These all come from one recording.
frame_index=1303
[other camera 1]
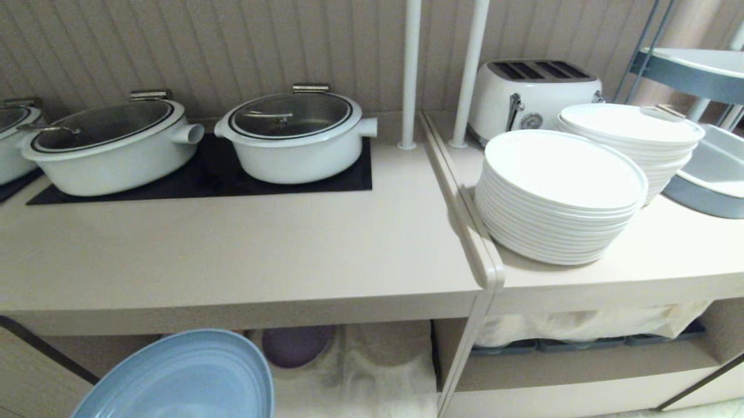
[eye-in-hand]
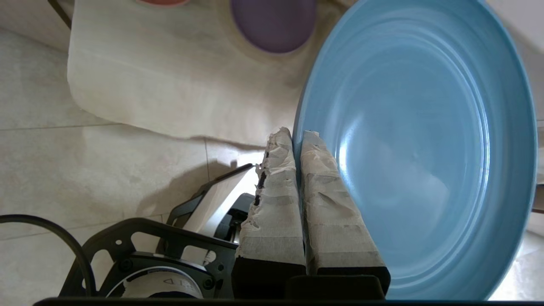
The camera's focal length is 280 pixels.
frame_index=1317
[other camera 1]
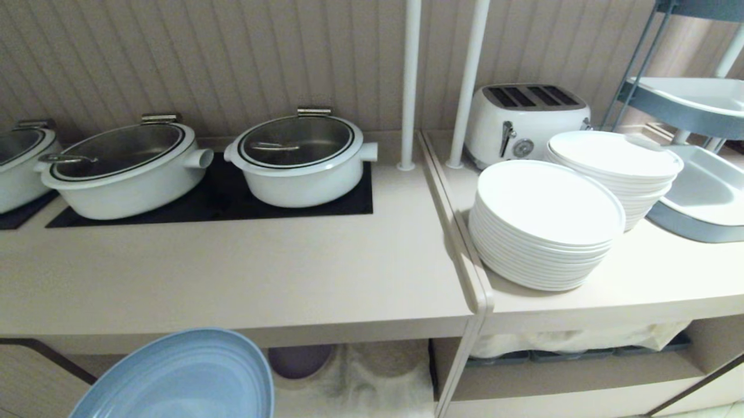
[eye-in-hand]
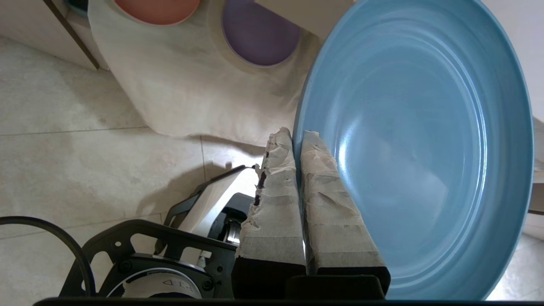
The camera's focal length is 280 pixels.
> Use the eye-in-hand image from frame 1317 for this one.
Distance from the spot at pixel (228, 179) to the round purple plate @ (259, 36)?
45.2 cm
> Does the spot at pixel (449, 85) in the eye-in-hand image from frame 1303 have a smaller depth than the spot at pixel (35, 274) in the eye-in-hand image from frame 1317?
yes
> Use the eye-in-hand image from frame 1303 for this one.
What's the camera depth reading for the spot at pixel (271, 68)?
66.1 cm
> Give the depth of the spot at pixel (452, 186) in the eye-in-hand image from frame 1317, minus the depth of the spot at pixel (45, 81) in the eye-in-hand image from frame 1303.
-66.1 cm
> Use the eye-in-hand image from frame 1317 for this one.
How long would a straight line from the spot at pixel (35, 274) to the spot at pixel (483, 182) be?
126.8 cm
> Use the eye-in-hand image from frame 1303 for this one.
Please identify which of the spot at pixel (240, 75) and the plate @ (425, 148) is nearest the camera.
the plate @ (425, 148)
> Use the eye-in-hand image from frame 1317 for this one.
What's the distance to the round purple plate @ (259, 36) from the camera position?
71.0 cm
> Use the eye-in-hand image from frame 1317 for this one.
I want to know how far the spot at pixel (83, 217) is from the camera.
97.6 cm
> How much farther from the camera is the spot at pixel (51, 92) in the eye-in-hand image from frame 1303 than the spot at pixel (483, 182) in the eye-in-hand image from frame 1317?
66.5 cm
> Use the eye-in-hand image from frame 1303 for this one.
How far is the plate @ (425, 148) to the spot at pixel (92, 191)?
102.9 cm
